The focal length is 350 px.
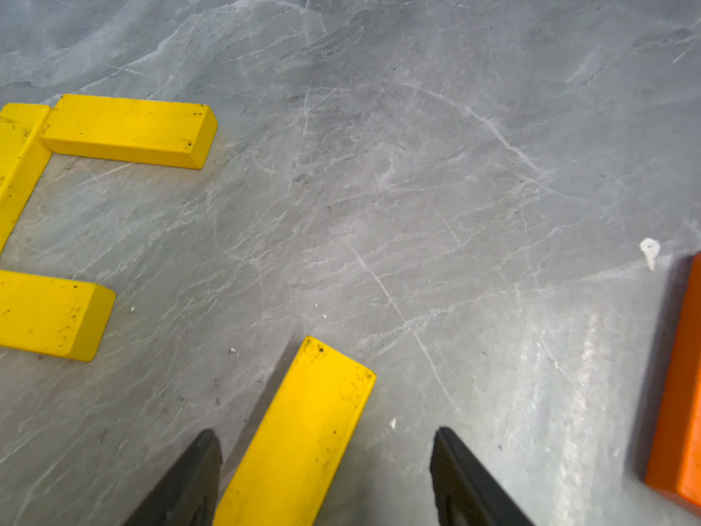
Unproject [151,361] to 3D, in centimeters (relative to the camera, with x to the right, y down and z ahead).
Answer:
(-8.6, 3.9, 14.4)

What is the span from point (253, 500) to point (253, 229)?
10.3cm

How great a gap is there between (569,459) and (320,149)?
0.526ft

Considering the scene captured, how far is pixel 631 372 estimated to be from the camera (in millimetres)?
139

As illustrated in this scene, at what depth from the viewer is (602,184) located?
0.17m

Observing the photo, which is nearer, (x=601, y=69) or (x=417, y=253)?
(x=417, y=253)

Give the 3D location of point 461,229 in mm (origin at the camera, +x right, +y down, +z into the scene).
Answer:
(50, -15, 161)

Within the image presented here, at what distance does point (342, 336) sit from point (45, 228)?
6.41 inches

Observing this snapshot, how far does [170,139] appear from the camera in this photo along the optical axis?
0.17 meters

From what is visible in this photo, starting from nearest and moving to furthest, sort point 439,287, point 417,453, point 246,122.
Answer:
point 417,453 < point 439,287 < point 246,122

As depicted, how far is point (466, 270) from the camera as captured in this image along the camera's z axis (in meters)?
0.15

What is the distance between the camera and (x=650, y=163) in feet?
0.56

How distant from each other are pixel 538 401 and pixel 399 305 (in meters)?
0.06

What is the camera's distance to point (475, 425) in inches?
5.28

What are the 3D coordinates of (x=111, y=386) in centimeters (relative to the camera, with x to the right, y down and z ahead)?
(-10.1, 4.9, 14.1)

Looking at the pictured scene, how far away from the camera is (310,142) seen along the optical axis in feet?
0.59

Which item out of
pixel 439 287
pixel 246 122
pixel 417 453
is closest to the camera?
pixel 417 453

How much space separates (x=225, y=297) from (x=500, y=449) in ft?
0.40

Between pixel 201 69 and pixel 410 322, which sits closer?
pixel 410 322

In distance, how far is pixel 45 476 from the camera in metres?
0.13

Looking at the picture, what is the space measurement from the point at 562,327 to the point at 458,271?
0.04m

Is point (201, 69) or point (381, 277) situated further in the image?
point (201, 69)

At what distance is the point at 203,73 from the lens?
0.20 metres
